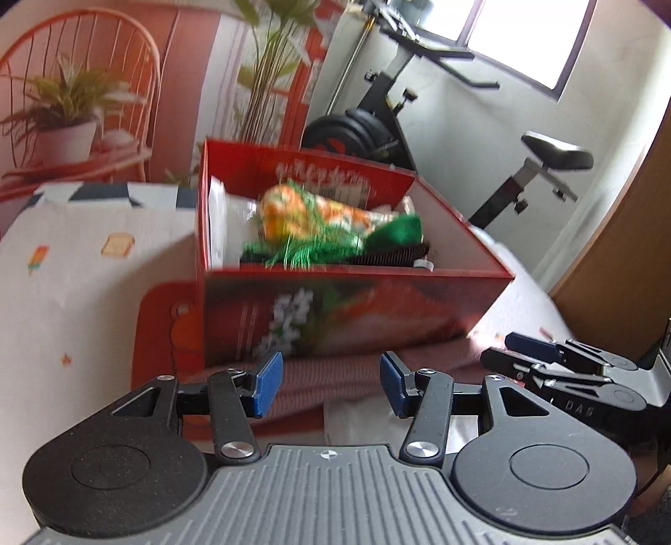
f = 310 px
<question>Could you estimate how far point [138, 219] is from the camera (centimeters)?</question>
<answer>33.6 cm.</answer>
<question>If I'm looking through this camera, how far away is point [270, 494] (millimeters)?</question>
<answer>46 mm.</answer>
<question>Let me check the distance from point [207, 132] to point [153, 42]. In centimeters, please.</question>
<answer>27.0 cm.</answer>
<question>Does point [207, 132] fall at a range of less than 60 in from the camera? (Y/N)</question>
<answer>Y.</answer>
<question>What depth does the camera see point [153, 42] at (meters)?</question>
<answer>0.382 m.</answer>
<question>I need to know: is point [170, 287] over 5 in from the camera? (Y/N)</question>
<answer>Y.</answer>
